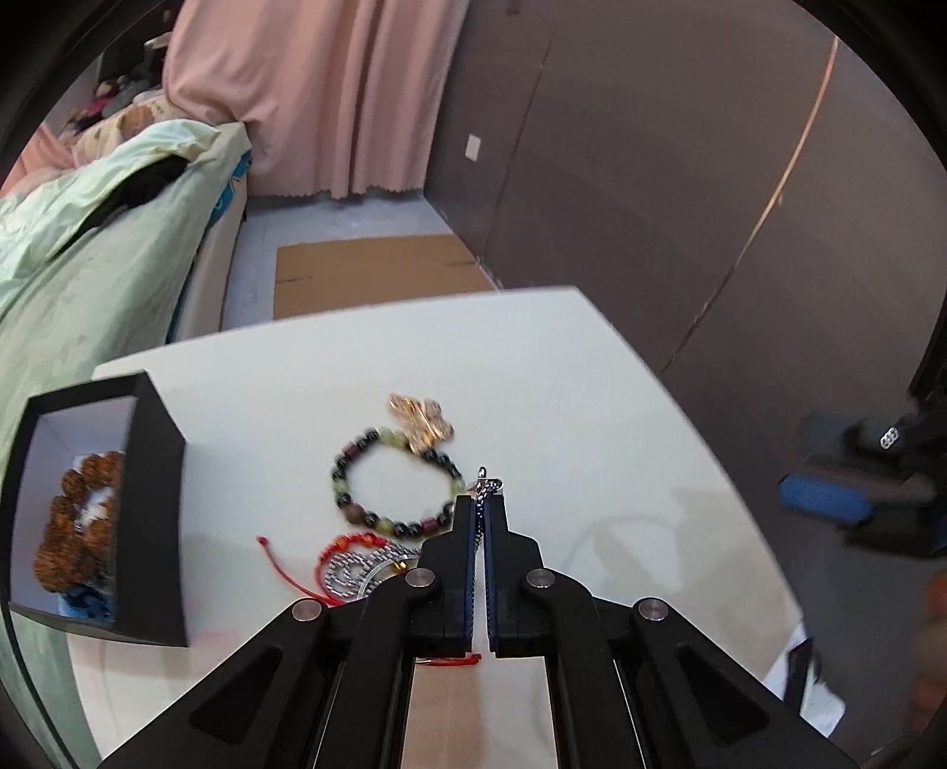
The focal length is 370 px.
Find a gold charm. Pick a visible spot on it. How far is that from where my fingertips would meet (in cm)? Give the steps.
Where the fingertips would meet: at (475, 506), depth: about 13.1 cm
Gold charm: at (425, 428), depth: about 20.1 cm
Forward = object depth - fingertip depth = 20.1 - 13.1 = 7.0 cm
Right of the fingertips: about -2.8 cm
Down from the fingertips: about -2.5 cm
Total distance = sqrt(forward^2 + right^2 + down^2) = sqrt(7.0^2 + (-2.8)^2 + (-2.5)^2) = 7.9 cm
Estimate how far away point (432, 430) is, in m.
0.200
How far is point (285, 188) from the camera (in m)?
1.156
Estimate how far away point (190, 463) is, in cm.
15.2
